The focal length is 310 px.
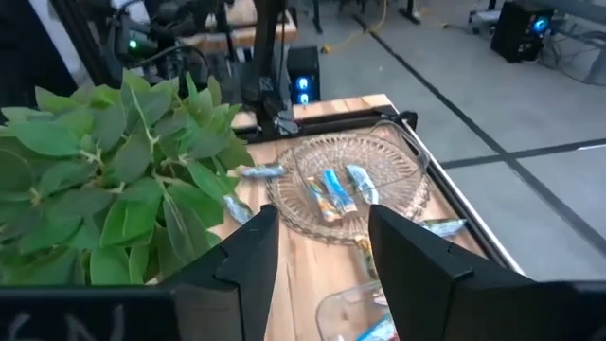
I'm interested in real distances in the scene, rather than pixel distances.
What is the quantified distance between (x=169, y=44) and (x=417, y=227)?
607 mm

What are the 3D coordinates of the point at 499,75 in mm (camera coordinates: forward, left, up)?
(3024, -1959, 916)

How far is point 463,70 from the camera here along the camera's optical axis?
3159mm

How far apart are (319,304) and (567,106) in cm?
302.4

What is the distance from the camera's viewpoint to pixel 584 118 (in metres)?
2.361

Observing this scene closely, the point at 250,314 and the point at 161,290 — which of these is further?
the point at 250,314

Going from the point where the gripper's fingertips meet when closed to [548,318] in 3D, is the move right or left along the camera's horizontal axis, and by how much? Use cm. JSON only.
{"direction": "right", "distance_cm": 2.2}

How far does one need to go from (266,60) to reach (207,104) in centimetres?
55.2

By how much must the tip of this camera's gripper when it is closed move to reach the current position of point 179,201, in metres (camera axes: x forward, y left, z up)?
(0.086, 0.088, -0.003)

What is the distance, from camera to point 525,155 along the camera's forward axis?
6.801ft

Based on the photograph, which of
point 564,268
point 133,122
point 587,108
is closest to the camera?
point 133,122

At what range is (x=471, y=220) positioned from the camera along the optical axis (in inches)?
23.80

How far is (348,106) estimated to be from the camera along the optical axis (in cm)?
99.7

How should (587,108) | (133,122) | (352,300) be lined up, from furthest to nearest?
1. (587,108)
2. (352,300)
3. (133,122)

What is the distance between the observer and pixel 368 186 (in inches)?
26.43

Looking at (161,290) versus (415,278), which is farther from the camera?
(415,278)

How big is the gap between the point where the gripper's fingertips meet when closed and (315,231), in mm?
526

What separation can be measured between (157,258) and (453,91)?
3.128 meters

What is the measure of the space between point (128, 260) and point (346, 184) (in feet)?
1.920

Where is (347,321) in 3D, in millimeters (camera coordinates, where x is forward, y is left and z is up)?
(489, -74, -244)

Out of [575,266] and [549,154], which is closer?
[575,266]

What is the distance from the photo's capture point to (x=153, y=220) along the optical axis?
18.5cm

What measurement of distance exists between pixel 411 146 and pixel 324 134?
0.781 ft

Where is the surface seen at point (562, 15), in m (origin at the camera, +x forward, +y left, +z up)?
(2.934, -2.510, 1.459)

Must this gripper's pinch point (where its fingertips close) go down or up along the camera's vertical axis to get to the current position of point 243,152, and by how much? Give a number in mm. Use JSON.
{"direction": "up", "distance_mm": 33}

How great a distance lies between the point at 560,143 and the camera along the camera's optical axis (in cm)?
214.8

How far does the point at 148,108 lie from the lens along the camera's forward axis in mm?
223
